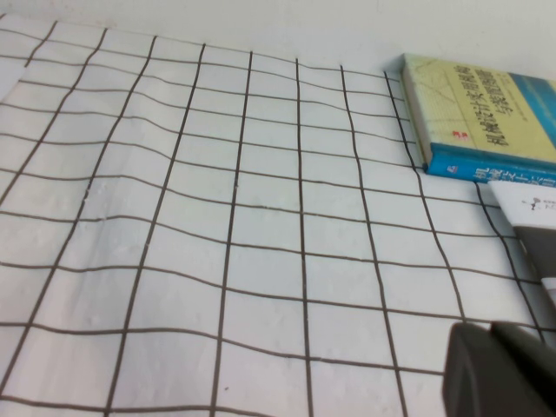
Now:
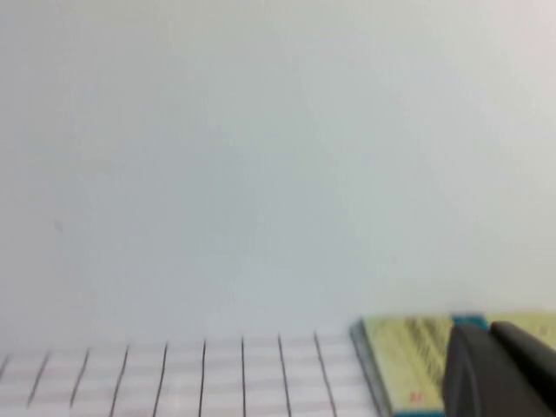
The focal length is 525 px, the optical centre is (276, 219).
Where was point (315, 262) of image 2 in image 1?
out of view
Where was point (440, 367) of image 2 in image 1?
[491, 114]
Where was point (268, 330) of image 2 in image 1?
[284, 48]
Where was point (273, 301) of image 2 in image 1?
[299, 6]
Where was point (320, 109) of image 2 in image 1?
out of view
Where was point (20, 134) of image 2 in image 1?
out of view
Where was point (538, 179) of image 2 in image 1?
out of view
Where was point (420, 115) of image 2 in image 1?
out of view
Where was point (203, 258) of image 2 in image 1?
out of view
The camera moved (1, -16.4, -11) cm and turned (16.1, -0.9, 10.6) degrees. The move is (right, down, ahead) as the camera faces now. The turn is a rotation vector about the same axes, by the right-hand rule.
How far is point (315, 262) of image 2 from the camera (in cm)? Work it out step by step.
Same point in image 1: out of view, so can't triangulate
Depth: about 65.5 cm
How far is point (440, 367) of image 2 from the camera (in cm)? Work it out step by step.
Same point in image 1: (491, 114)
Lens distortion: small
Corrected for the turn = (491, 114) rotated by (-16.1, 0.9, -10.6) degrees = (486, 224)
Shift in y = 224 - 367 = -143 px
Pixels from centre = 224 - 219 = 5 px
Depth = (focal length * move down - pixels from centre * move ahead) / shift = (525 * (-16.4) - 5 * (-11)) / (-143) = (-8610 - (-55)) / (-143) = -8555 / (-143) = 59.8 cm
